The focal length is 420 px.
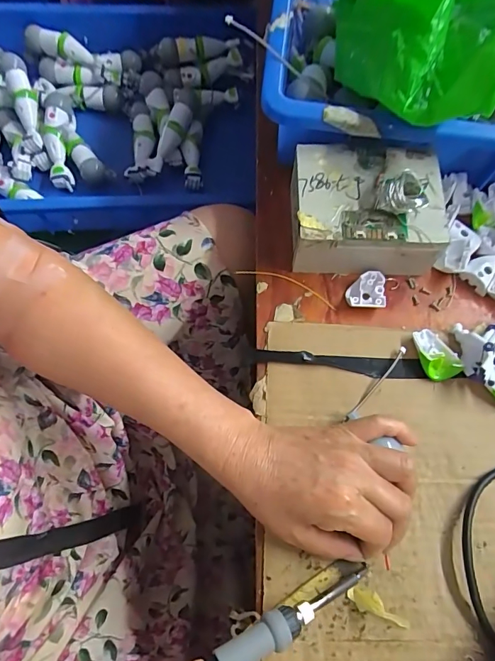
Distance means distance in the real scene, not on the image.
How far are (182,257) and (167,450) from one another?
0.234 meters

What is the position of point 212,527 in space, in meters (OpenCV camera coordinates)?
(-0.050, 0.283, 0.580)

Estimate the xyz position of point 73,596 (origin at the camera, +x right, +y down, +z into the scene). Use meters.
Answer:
(-0.159, 0.243, 0.368)

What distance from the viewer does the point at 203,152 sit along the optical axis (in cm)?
68.2

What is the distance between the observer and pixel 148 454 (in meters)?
0.524

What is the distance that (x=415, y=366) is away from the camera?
0.340 meters

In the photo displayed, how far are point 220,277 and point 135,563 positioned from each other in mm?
314

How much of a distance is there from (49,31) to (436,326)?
719mm

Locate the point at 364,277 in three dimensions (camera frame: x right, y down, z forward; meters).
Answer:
(0.102, -0.044, 0.364)

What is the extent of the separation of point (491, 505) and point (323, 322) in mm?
192

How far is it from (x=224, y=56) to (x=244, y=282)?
1.624 feet

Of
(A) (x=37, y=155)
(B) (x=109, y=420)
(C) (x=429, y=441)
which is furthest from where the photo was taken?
(A) (x=37, y=155)

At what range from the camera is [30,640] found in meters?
0.325

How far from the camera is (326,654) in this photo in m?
0.264

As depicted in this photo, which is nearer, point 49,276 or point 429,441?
point 49,276

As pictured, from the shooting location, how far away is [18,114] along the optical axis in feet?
2.157

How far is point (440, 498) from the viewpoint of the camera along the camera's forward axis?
30.4cm

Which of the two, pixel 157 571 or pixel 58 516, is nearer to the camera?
pixel 58 516

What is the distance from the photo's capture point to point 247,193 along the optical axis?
2.059 feet

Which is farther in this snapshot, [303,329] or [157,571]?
[157,571]

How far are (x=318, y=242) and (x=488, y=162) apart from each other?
180 mm

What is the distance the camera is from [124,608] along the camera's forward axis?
1.284ft

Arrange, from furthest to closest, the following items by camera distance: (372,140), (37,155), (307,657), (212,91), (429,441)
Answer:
(212,91) → (37,155) → (372,140) → (429,441) → (307,657)
